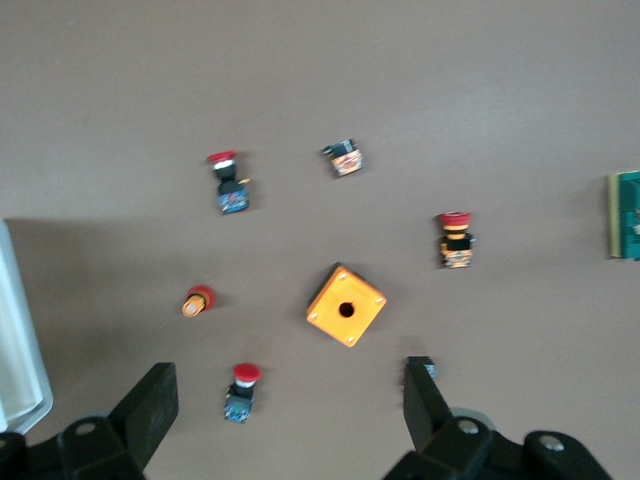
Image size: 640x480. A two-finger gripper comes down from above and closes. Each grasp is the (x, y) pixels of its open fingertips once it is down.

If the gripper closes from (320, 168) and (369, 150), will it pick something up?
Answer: Yes

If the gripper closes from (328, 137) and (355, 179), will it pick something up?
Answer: Yes

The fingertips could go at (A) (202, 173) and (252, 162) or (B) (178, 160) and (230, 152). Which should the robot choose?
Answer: A

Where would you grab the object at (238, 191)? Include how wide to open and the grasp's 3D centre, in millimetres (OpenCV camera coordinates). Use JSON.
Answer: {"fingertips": [[212, 186], [251, 177]], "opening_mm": 53, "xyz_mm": [-122, -84, 521]}

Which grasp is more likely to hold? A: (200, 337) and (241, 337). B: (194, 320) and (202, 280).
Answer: B

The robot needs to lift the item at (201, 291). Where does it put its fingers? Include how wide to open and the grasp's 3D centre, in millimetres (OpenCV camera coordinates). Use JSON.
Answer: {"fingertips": [[176, 288], [222, 312]], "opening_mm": 71, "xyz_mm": [-171, 78, 537]}

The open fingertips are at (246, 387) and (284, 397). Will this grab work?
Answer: No

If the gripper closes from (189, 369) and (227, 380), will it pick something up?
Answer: No

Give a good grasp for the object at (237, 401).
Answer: [[223, 383], [261, 393]]

